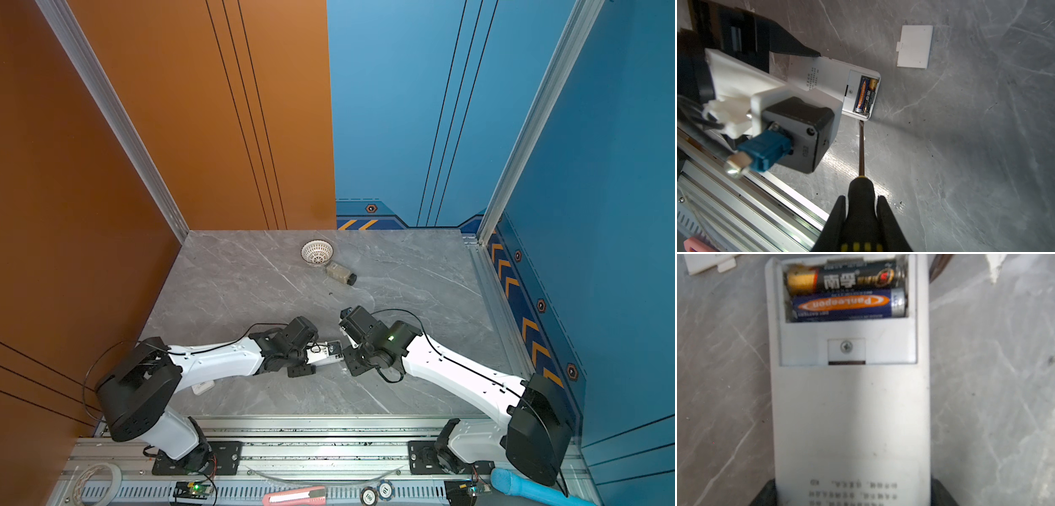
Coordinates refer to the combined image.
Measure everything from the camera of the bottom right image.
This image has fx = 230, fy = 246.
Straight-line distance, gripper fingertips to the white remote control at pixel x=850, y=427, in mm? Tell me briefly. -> About 32 mm.
